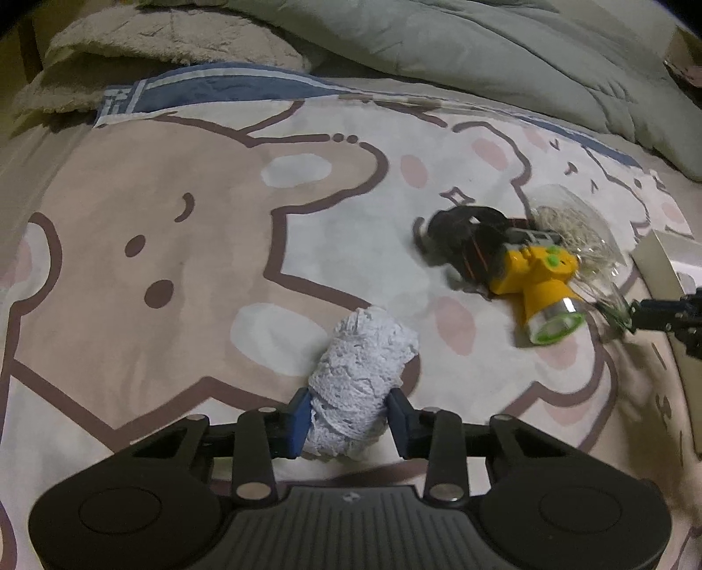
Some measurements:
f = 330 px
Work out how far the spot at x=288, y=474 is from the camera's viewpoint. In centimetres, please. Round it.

~16 centimetres

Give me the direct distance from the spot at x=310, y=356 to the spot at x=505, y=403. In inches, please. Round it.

~5 inches

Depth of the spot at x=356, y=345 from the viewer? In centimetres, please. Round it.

~15 centimetres

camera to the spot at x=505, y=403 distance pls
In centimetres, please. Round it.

~20 centimetres

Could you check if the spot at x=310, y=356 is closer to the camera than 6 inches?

No

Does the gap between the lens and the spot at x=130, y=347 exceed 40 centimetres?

No

